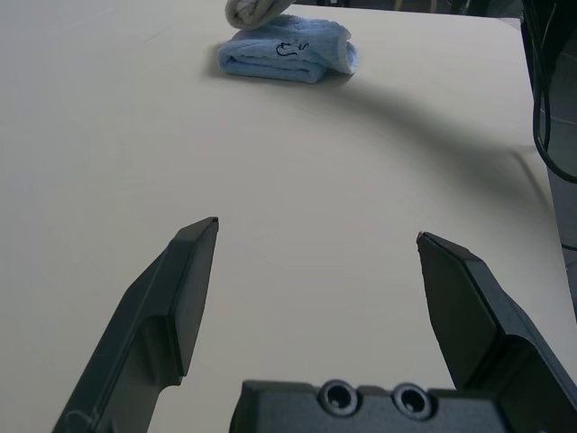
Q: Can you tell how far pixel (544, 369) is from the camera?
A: The camera is 73 millimeters from pixel (544, 369).
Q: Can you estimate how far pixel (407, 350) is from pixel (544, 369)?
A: Around 172 millimeters, point to point.
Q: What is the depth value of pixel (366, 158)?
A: About 369 millimeters from the camera.
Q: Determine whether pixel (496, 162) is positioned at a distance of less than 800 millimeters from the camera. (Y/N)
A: Y
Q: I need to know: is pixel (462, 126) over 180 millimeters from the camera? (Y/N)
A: Y
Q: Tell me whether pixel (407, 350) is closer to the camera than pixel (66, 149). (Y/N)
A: Y
